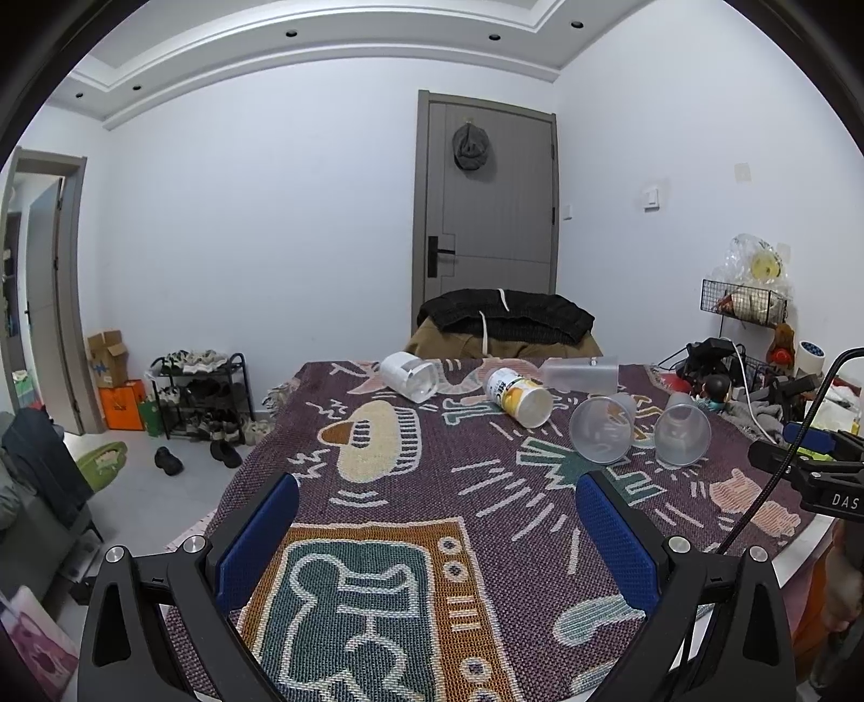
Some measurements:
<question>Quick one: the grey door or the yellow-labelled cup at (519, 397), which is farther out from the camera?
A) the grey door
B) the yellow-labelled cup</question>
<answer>A</answer>
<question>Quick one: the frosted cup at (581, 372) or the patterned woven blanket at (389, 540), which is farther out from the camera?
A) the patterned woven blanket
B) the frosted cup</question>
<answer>B</answer>
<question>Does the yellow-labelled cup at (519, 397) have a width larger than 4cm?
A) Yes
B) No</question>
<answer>A</answer>
